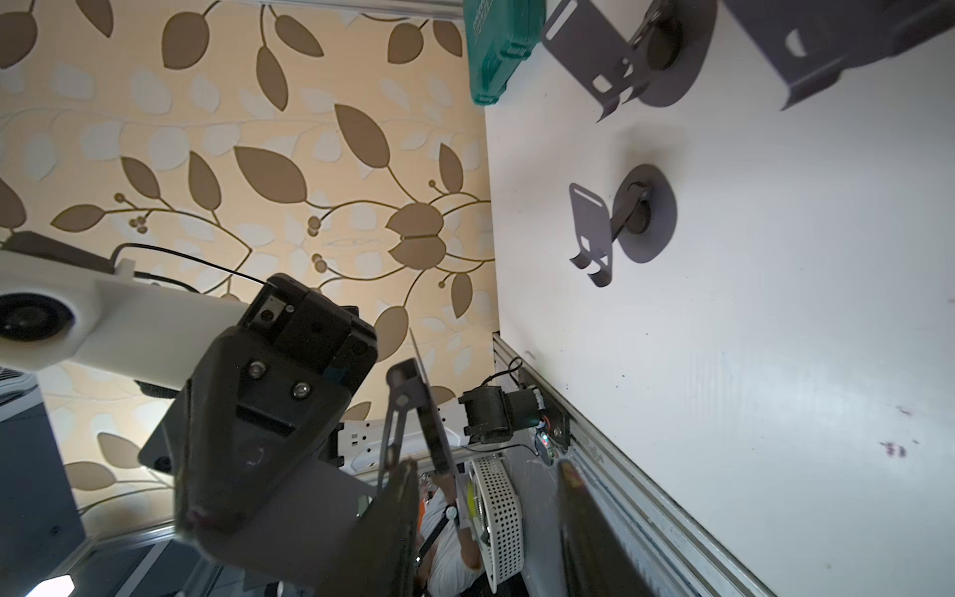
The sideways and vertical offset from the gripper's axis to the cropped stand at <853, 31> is 15.8 cm right and 11.8 cm up.
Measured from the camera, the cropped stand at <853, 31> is 14.4 cm away.
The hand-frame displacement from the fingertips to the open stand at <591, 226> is 9.5 cm right, 0.1 cm up and 23.9 cm forward.
